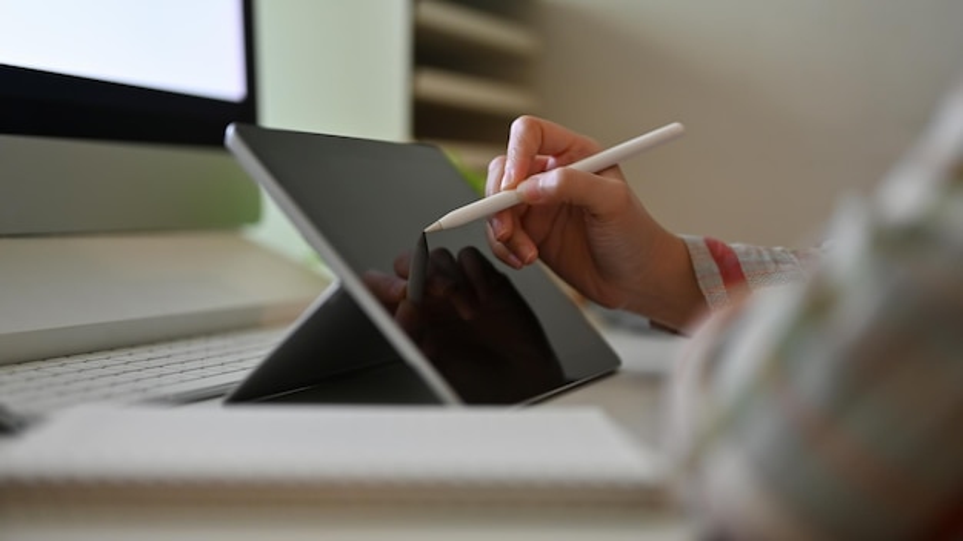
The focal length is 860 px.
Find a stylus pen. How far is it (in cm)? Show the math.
Position in the image: (582, 165)
Edges: (425, 229), (683, 128)
Size in the image = √((683 - 425)² + (229 - 128)²) = 277 px
Actual size ≈ 15.5 cm
Distance = focal length · actual size / size in the image = 860 · 15.5 / 277 = 48.1 cm
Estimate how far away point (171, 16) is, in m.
0.588
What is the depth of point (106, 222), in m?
0.573
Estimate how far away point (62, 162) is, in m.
0.534
